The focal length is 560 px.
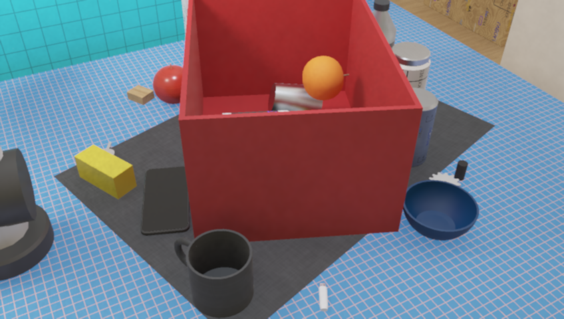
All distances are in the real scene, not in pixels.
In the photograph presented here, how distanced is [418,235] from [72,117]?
2.192 feet

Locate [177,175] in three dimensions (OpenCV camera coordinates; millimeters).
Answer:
(-171, 26, 911)

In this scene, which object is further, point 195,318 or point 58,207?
point 58,207

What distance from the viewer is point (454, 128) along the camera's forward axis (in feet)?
3.393

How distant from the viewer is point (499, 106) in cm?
109.5

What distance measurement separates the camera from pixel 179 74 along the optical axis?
1051 mm

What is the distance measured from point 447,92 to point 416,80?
0.132 meters

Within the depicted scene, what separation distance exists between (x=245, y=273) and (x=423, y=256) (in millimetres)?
270

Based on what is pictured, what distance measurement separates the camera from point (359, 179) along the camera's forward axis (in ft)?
2.473

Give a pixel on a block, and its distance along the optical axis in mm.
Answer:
[140, 94], 1087 mm

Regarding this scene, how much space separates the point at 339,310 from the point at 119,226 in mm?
349

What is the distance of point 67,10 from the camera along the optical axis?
1.184 meters

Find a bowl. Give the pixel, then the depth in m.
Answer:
(439, 209), 0.855 m

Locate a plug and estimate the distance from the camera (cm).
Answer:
(323, 297), 72.5 cm

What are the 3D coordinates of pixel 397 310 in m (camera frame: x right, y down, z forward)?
(0.149, 0.196, 0.718)

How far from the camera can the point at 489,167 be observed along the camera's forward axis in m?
0.947

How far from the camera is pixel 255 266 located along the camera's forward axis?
2.537 ft

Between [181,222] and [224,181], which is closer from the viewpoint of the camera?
[224,181]

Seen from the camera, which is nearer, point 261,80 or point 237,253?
point 237,253

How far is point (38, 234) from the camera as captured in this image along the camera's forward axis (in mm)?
770
